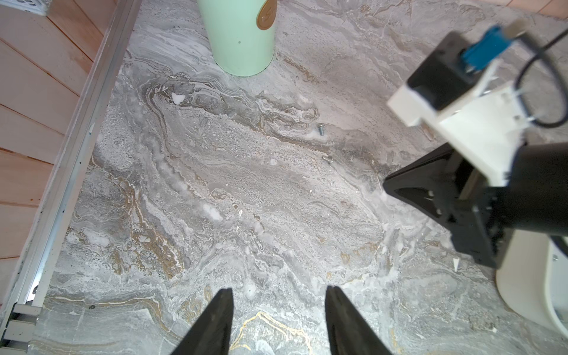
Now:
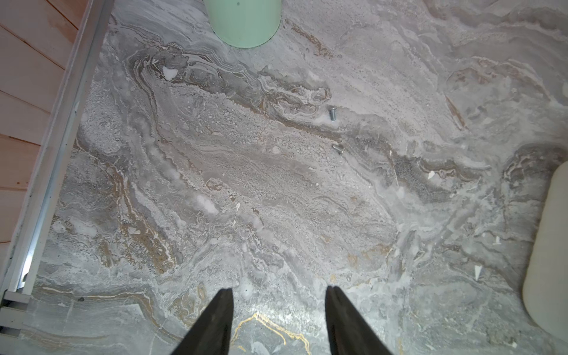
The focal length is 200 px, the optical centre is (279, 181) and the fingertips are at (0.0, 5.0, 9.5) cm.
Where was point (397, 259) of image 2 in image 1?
[385, 255]
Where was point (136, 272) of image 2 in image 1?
[146, 278]
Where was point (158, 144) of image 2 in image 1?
[167, 160]
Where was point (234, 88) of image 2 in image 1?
[235, 110]
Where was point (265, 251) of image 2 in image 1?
[266, 253]
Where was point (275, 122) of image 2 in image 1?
[272, 138]
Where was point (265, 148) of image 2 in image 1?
[263, 161]
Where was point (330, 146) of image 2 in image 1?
[320, 157]
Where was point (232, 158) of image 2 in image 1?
[234, 170]
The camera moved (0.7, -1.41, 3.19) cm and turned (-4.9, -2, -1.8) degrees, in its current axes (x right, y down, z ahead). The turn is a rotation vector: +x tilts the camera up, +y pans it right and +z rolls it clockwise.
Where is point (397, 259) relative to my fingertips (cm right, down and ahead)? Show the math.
Same point in image 1: (385, 255)
Lens distortion: small
With the camera's turn undone = (385, 255) rotated by (4.9, 2, 1.8) degrees = (389, 241)
Shift in y = 241 - 259 = -18 px
Pixels from centre = 241 - 181 = 60 px
Depth = (focal length × move down - pixels from centre × move ahead) / shift = (200 × (-1.41) - 60 × 3.19) / (-18) = (-282 - 191.4) / (-18) = -473.4 / (-18) = 26.3 cm
Right of the camera ≈ 15.6 cm
Down from the camera ≈ 9.6 cm
Offset = (right, down, depth) - fingertips = (15.6, 9.6, 26.3) - (0.0, 5.0, 9.5) = (15.6, 4.6, 16.8) cm
Would closing now pinch that exact spot? no
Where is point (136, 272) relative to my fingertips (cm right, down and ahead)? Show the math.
Same point in image 1: (146, 278)
Lens distortion: small
With the camera's turn undone = (146, 278) rotated by (4.9, 2, 1.8) degrees = (158, 252)
Shift in x = 158 - 136 = 22 px
Pixels from centre = 158 - 279 = -121 px
Depth = (focal length × move right - pixels from centre × move ahead) / shift = (200 × 0.7 - (-121) × 3.19) / 22 = (140 - (-385.99)) / 22 = 525.99 / 22 = 23.9 cm
Right of the camera ≈ -17.2 cm
Down from the camera ≈ 10.2 cm
Offset = (right, down, depth) - fingertips = (-17.2, 10.2, 23.9) - (0.0, 5.0, 9.5) = (-17.2, 5.2, 14.4) cm
Would closing now pinch that exact spot? no
